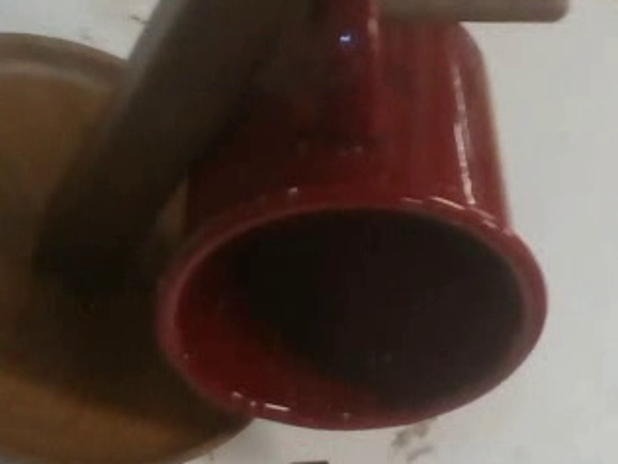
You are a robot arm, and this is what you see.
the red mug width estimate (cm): 9.4
